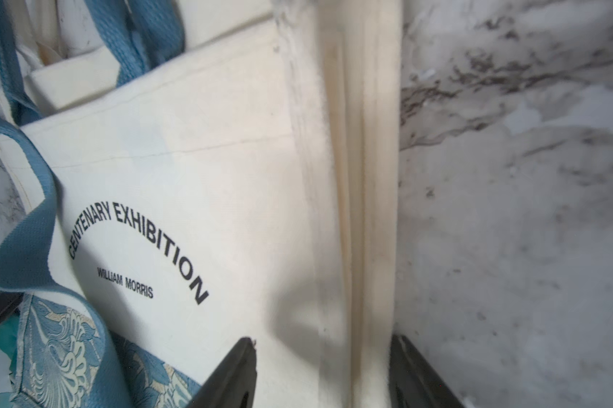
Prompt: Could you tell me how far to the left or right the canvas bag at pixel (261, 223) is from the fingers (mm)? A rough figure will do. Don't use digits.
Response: twenty-two millimetres to the left

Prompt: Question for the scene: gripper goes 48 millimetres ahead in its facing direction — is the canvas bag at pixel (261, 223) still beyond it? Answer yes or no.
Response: no

